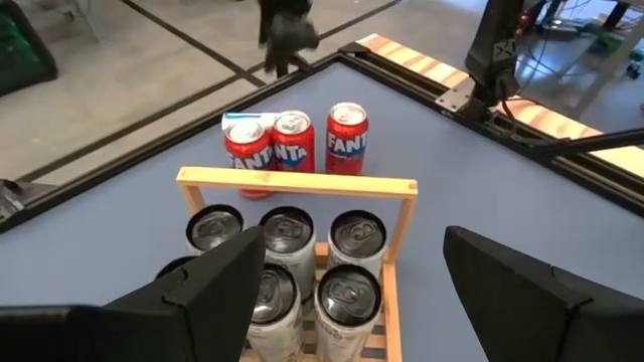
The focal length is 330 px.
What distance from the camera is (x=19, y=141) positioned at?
172.1 centimetres

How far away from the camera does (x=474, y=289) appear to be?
0.291 feet

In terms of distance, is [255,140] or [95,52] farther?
[95,52]

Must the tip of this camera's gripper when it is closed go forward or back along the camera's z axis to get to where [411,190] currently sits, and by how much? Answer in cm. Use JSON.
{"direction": "forward", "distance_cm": 23.9}

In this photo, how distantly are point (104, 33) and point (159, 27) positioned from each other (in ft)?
1.347

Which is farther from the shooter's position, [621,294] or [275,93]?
[275,93]

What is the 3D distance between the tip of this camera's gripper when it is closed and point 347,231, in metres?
0.215

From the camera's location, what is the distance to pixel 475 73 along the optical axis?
609mm

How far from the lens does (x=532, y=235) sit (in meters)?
0.513

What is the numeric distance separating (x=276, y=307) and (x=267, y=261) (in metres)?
0.046

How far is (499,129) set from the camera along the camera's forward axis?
0.670 m

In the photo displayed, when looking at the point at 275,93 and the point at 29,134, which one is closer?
the point at 275,93

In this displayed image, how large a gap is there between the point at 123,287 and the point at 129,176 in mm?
213

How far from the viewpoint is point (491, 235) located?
51.0 centimetres

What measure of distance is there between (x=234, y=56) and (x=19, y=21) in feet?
4.135

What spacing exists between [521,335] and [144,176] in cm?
60.7

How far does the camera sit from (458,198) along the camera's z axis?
561 mm

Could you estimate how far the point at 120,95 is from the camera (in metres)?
2.037

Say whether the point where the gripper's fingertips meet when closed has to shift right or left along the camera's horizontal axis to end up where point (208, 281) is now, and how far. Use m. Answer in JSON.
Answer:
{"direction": "left", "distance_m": 0.034}

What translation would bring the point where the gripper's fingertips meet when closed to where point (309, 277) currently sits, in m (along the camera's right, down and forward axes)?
(-0.026, 0.078, 0.233)

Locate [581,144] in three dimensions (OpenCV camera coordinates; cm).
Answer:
(46.8, -7.4, 58.8)

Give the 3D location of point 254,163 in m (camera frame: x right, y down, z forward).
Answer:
(-0.104, -0.032, 0.480)

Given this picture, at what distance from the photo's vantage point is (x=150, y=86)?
2113 mm

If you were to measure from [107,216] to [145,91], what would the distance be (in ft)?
6.210

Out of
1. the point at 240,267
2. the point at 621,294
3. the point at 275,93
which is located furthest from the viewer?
the point at 275,93

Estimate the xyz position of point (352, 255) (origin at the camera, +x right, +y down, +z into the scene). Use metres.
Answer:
(0.026, 0.066, 0.305)

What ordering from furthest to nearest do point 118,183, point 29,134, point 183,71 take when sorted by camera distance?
point 183,71, point 29,134, point 118,183
